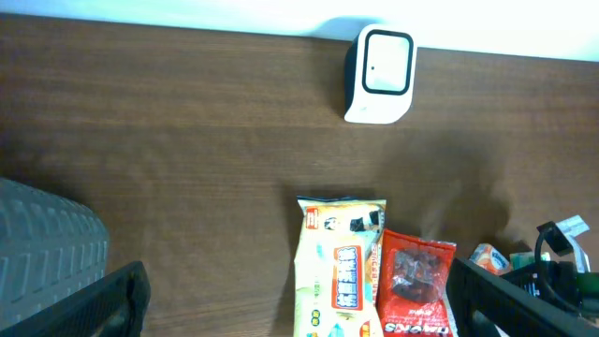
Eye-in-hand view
Is the separation between the spot at 32,248 and the camera under 100 millimeters? Return a boolean.
false

The spot at 477,297 closer than the spot at 203,19? Return a boolean.
true

Depth estimate for the spot at 162,313, please. Tell me briefly.
Roughly 387 millimeters from the viewpoint.

